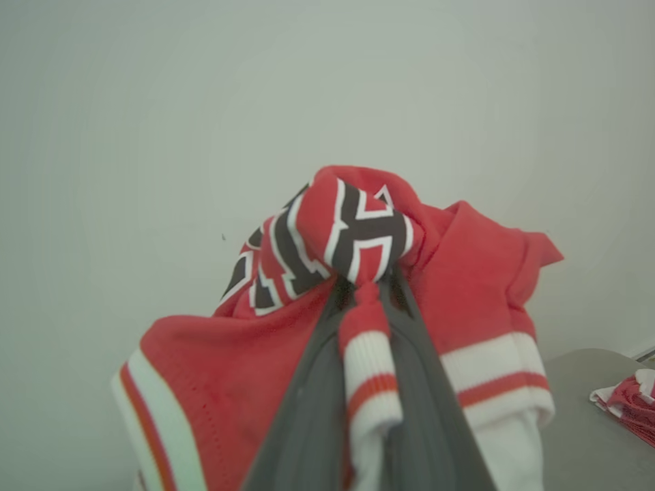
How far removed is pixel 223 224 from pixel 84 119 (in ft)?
0.548

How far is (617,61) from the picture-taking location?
1.938 ft

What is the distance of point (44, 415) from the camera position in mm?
390

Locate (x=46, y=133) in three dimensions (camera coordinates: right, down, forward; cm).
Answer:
(-27.3, -10.9, 34.6)

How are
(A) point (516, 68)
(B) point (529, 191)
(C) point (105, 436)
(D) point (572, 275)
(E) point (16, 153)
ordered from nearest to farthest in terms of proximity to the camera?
(E) point (16, 153) < (C) point (105, 436) < (A) point (516, 68) < (B) point (529, 191) < (D) point (572, 275)

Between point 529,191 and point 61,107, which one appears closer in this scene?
point 61,107

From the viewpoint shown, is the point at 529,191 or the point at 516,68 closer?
the point at 516,68

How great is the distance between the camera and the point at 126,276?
0.392 metres

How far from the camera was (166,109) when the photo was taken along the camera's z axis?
0.376 m

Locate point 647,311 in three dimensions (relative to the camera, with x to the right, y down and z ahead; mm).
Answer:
(922, 189, 824)

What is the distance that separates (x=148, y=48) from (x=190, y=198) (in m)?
0.156

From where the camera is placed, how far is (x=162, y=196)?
39.0 centimetres

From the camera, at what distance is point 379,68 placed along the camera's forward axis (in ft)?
1.464

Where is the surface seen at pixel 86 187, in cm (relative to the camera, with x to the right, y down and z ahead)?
(-24.7, -5.9, 36.6)

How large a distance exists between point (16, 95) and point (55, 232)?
0.435ft

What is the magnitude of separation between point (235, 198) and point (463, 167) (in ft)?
1.173

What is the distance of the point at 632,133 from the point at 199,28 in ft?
2.784

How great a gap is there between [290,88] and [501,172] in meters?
0.381

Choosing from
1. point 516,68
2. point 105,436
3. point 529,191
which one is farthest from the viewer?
point 529,191

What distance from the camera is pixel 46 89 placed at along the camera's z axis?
33.9 centimetres

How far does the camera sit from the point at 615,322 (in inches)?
30.53

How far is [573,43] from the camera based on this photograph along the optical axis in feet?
1.799
